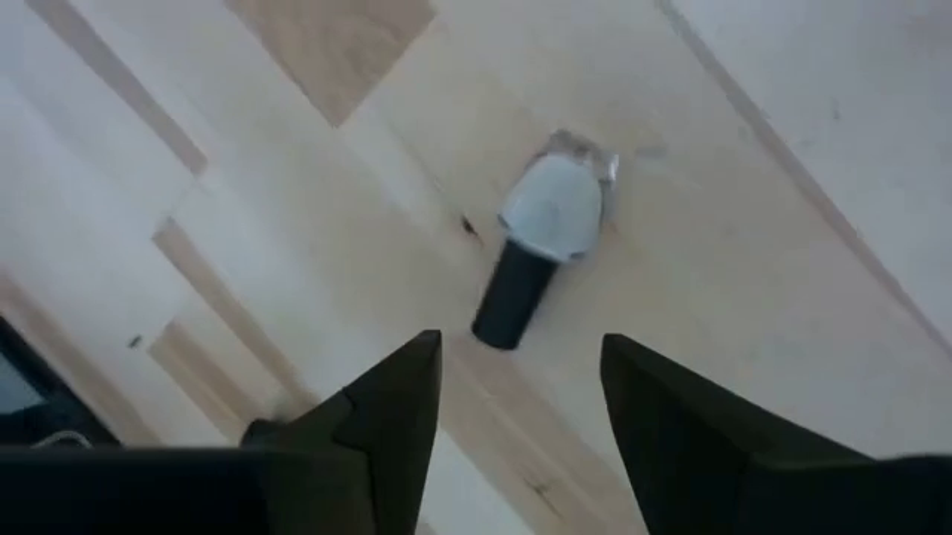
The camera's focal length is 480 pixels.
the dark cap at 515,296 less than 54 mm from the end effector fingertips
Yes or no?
Yes
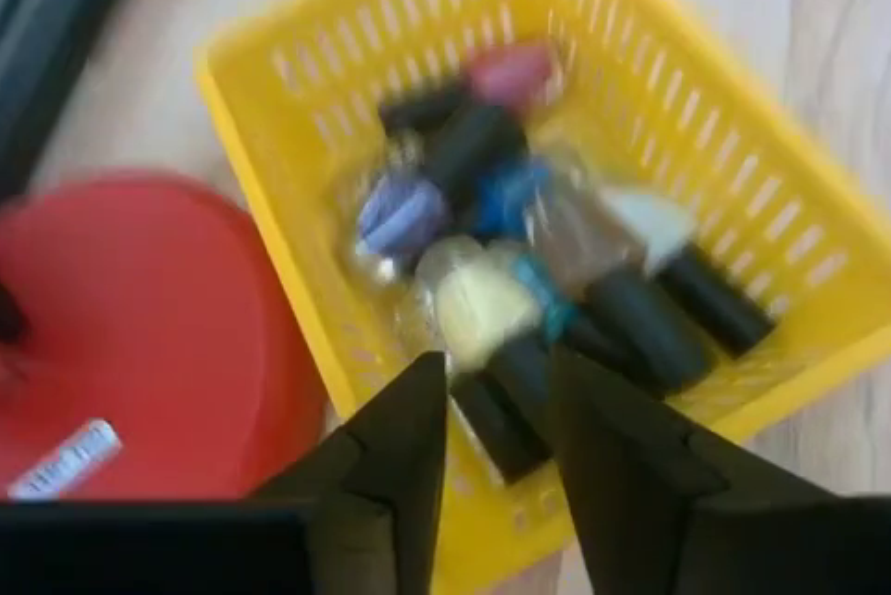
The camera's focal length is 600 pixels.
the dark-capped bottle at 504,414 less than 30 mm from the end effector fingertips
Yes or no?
No
